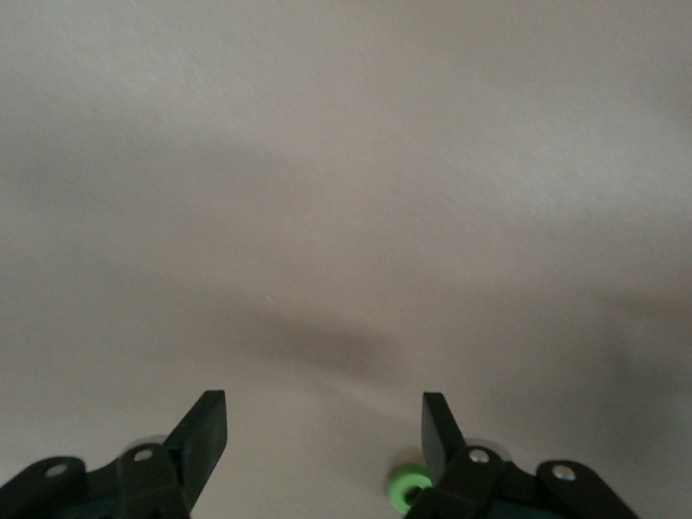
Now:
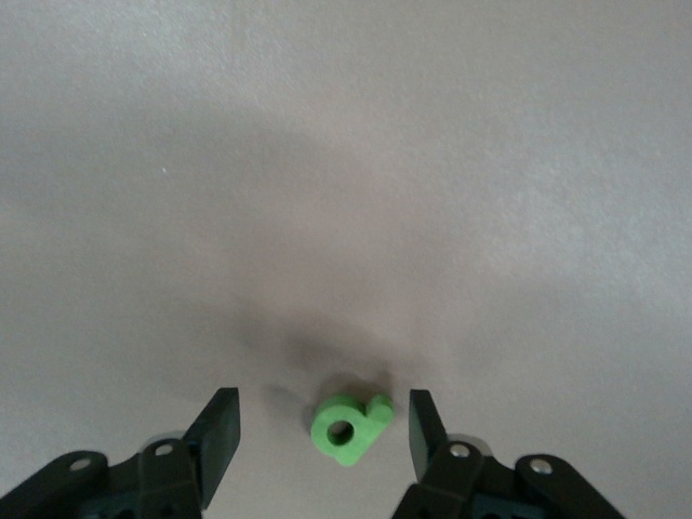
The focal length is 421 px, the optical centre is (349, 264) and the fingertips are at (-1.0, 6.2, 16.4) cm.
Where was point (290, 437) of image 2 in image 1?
[370, 499]
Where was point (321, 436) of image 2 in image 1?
[397, 498]
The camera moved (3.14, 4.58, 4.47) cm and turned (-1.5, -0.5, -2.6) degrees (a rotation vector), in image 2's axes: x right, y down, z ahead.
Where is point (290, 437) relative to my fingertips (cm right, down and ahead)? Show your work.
Same point in image 1: (370, 499)
Lens distortion: small
Corrected for the turn = (370, 499) rotated by (1.5, 0.5, 2.6) degrees = (363, 486)
Parallax in x = 363 − 290 = 73 px
Pixels from centre = 363 − 349 = 14 px
Depth = (focal length × move right − pixels from centre × move ahead) / parallax = (421 × 3.14 − 14 × 4.47) / 73 = (1321.94 − 62.58) / 73 = 1259.36 / 73 = 17.3 cm
Right of the camera = (x − centre x) × depth / focal length = (290 − 349) × 17.3 / 421 = -2.4 cm
Down from the camera = (y − centre y) × depth / focal length = (437 − 264) × 17.3 / 421 = 7.1 cm
From the fingertips = (right, down, depth) − fingertips = (-2.4, 7.1, 17.3) − (-1.0, 6.2, 16.4) = (-1.4, 0.9, 0.9) cm
Would closing now pinch that exact spot? maybe
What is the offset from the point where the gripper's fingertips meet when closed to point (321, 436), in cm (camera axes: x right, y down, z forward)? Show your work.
Same point in image 1: (397, 498)
Lens distortion: small
Corrected for the turn = (397, 498) rotated by (1.5, 0.5, 2.6) degrees = (390, 486)
Parallax in x = 390 − 321 = 69 px
Pixels from centre = 390 − 349 = 41 px
Depth = (focal length × move right − pixels from centre × move ahead) / parallax = (421 × 3.14 − 41 × 4.47) / 69 = (1321.94 − 183.27) / 69 = 1138.67 / 69 = 16.5 cm
Right of the camera = (x − centre x) × depth / focal length = (321 − 349) × 16.5 / 421 = -1.1 cm
Down from the camera = (y − centre y) × depth / focal length = (436 − 264) × 16.5 / 421 = 6.7 cm
From the fingertips = (right, down, depth) − fingertips = (-1.1, 6.7, 16.5) − (-1.0, 6.2, 16.4) = (-0.1, 0.5, 0.1) cm
Would closing now pinch that exact spot? yes
